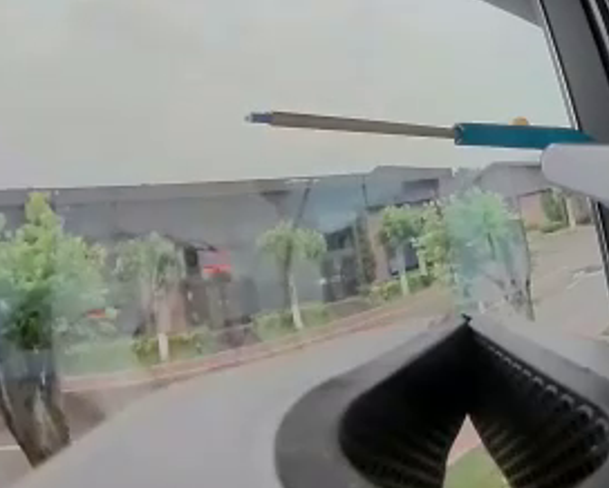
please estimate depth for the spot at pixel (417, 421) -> 0.088 m
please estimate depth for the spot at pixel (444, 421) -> 0.097 m
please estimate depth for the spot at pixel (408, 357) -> 0.087 m
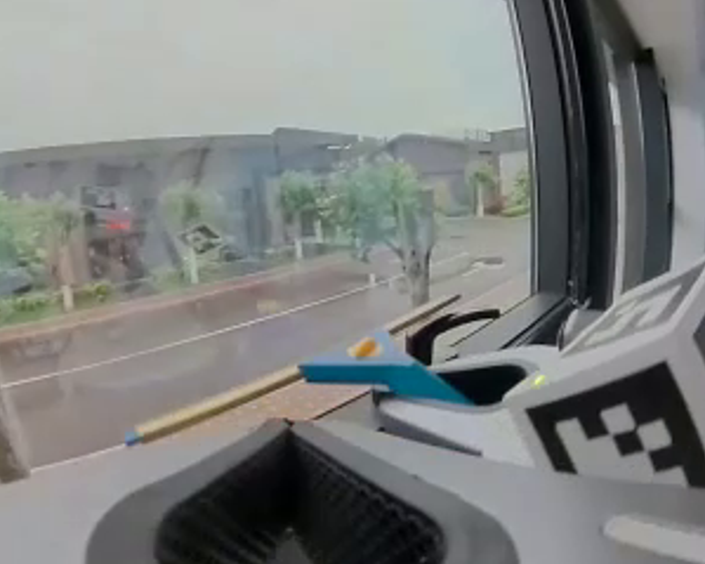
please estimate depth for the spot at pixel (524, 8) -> 0.490 m
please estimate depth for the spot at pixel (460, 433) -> 0.167 m
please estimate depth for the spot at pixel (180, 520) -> 0.061 m
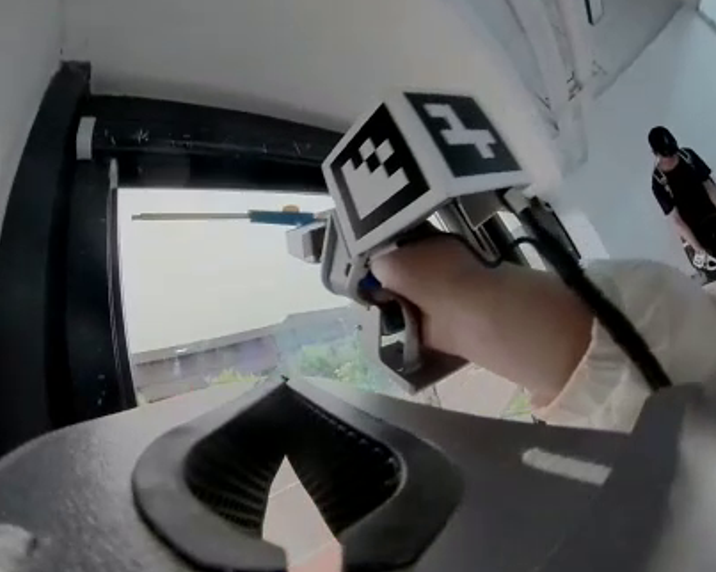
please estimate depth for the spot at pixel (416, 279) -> 0.153 m
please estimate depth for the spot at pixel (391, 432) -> 0.076 m
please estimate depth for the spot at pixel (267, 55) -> 0.274 m
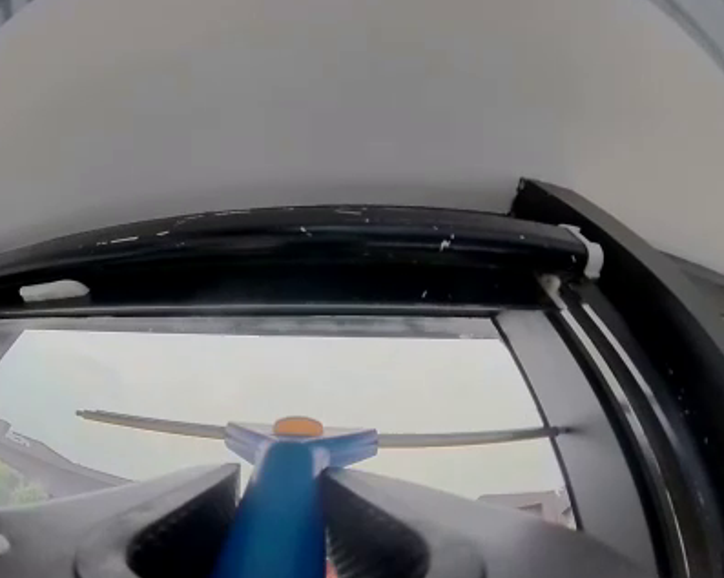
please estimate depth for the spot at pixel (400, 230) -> 0.169 m
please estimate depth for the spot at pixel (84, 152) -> 0.201 m
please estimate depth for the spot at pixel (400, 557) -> 0.053 m
